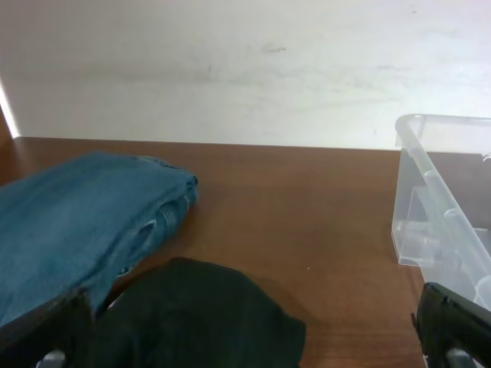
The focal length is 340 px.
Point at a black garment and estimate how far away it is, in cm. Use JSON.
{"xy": [194, 318], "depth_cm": 25.0}
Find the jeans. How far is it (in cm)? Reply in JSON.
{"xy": [43, 239], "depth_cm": 29.8}
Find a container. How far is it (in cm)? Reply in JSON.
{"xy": [490, 168], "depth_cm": 38.1}
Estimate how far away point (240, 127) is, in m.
0.62
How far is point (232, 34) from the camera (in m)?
0.54
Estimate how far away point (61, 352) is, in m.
0.08
